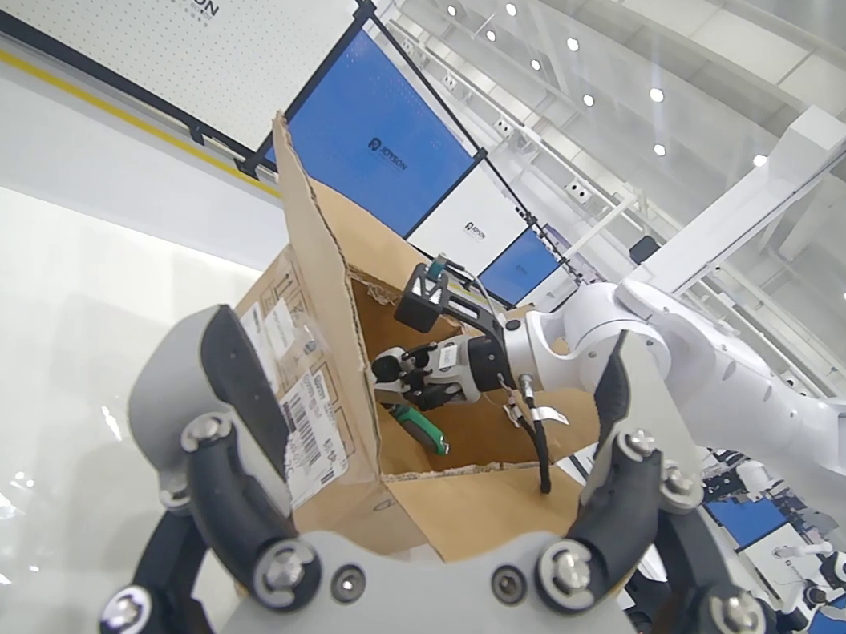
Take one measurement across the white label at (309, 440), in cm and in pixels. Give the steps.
Actual size: about 7.5 cm
Opposite edges: (295, 384), (321, 488)
Size in pixels = sqrt((321 - 295)^2 + (488 - 384)^2) = 107 px
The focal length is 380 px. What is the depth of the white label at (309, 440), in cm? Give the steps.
Depth = focal length * actual size / size in pixels = 380 * 7.5 / 107 = 26.6 cm
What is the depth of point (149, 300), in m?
0.38
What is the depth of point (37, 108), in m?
1.31
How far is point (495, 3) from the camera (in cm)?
698.4
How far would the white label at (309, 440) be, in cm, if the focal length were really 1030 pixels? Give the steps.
Depth = focal length * actual size / size in pixels = 1030 * 7.5 / 107 = 72.2 cm
